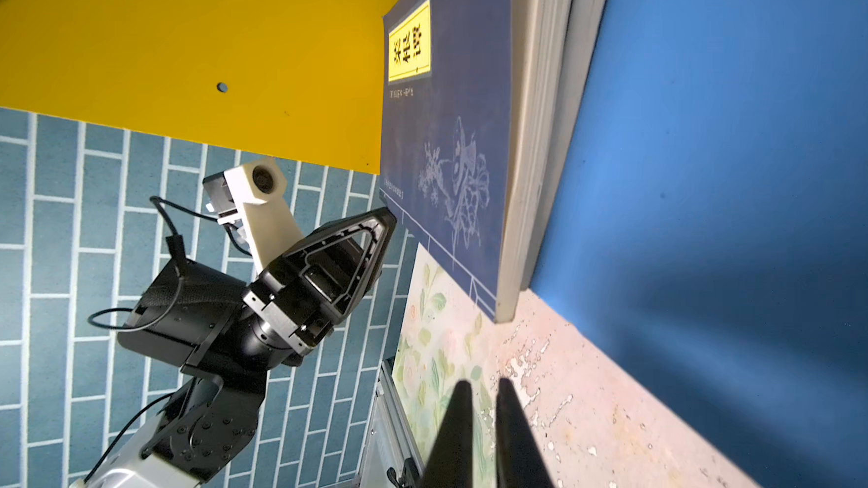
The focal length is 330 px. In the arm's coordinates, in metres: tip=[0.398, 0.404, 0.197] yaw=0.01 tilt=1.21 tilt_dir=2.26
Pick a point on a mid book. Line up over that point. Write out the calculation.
Mid book: at (491, 27)
Spot straight below the gripper: (572, 386)
Error right in the image: about 0.018 m, ignoring height (the point only appears left of the landing spot because of the viewpoint)
Error up in the image: about 0.108 m
Image right, in the arm's axes = (cos(yaw), sin(yaw)) = (cos(0.01), sin(0.01)) = (1.000, 0.010)
Image up, in the arm's axes = (-sin(yaw), cos(yaw)) = (-0.010, 1.000)
Move = error right * image right + error up * image up = 0.018 * (1.000, 0.010) + 0.108 * (-0.010, 1.000) = (0.017, 0.108) m
Goal = tip + move = (0.398, 0.404) + (0.017, 0.108) = (0.415, 0.512) m
Distance to move = sqrt(0.017^2 + 0.108^2) = 0.109 m
Lined up already (within 0.02 m)? 0.109 >= 0.02, so no
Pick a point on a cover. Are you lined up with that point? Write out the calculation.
Cover: at (448, 74)
Spot straight below the gripper: (572, 386)
Error right in the image: about -0.022 m
Error up in the image: about 0.119 m
Image right, in the arm's axes = (cos(yaw), sin(yaw)) = (cos(0.01), sin(0.01)) = (1.000, 0.010)
Image up, in the arm's axes = (-sin(yaw), cos(yaw)) = (-0.010, 1.000)
Move = error right * image right + error up * image up = -0.022 * (1.000, 0.010) + 0.119 * (-0.010, 1.000) = (-0.023, 0.119) m
Goal = tip + move = (0.398, 0.404) + (-0.023, 0.119) = (0.375, 0.523) m
Distance to move = sqrt((-0.023)^2 + 0.119^2) = 0.121 m
Lined up (within 0.02 m)? 0.121 >= 0.02, so no
